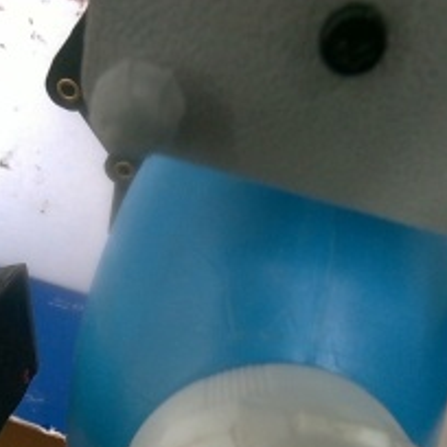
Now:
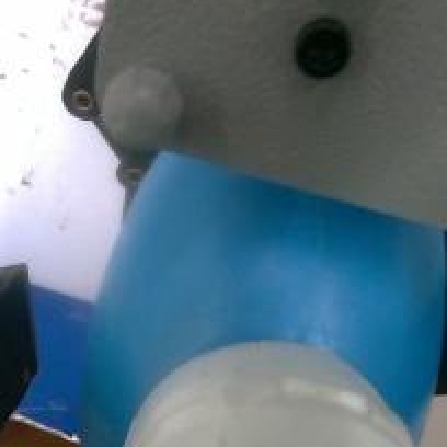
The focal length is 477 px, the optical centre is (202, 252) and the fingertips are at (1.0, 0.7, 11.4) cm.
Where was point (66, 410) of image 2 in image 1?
[44, 402]
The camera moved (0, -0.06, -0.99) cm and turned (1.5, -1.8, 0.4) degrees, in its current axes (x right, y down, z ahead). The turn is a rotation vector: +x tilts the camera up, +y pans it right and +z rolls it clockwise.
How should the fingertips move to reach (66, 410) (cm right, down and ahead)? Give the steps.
Match in image 1: (44, 402)
Lens distortion: small
Corrected for the turn = (44, 402) rotated by (-1.5, 1.8, -0.4) degrees = (60, 415)
Shift in x = 60 - 66 = -6 px, too small to triangulate
Depth by eye ≈ 23.7 cm
Right of the camera = (x - centre x) · depth / focal length = (66 - 202) · 23.7 / 477 = -6.8 cm
Down from the camera = (y - centre y) · depth / focal length = (410 - 252) · 23.7 / 477 = 7.9 cm
From the fingertips = (right, down, depth) - fingertips = (-6.8, 7.9, 23.7) - (1.0, 0.7, 11.4) = (-7.8, 7.2, 12.3) cm
Between the fingers? no
